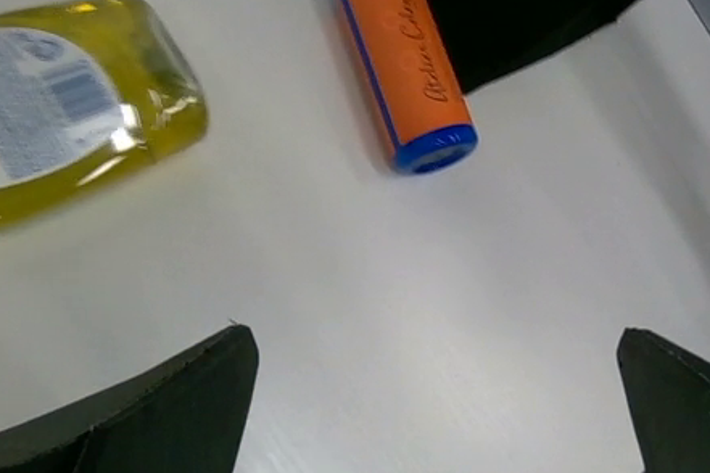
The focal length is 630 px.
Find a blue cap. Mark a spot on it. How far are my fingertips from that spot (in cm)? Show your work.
Where the fingertips would meet: pixel (440, 346), depth ≈ 14.9 cm
Blue cap: pixel (438, 150), depth ≈ 38.1 cm
Forward = object depth − fingertip depth = 38.1 − 14.9 = 23.2 cm
Right of the fingertips ≈ -0.4 cm
Down from the fingertips ≈ -8.9 cm
Total distance = √(forward² + right² + down²) = √(23.2² + (-0.4)² + (-8.9)²) = 24.9 cm
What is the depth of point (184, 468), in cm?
10.8
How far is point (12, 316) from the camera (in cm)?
28.6
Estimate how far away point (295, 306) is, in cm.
35.4
